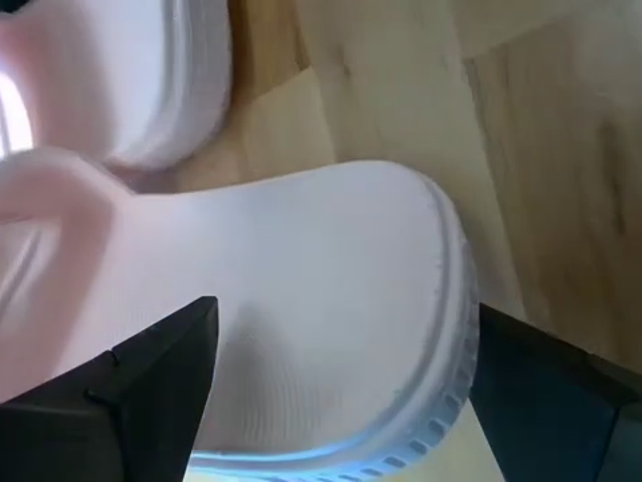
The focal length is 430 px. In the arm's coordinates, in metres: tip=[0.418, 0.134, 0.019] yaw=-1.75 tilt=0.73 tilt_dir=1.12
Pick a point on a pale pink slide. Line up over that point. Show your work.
Pale pink slide: pixel (273, 295)
Where the gripper would land: (344, 320)
Gap right in the picture ~ -0.015 m
Gap up in the picture ~ 0.005 m
Picture right, in the arm's axes = (cos(yaw), sin(yaw)) = (cos(-1.75), sin(-1.75)) = (-0.178, -0.984)
Picture up, in the arm's axes = (-sin(yaw), cos(yaw)) = (0.984, -0.178)
Move = gap right * picture right + gap up * picture up = -0.015 * (-0.178, -0.984) + 0.005 * (0.984, -0.178) = (0.008, 0.014) m
Goal = tip + move = (0.418, 0.134) + (0.008, 0.014) = (0.426, 0.148) m
Distance to move = sqrt(0.008**2 + 0.014**2) = 0.016 m
Lined up to begin with (within 0.02 m)? 0.016 < 0.02, so yes
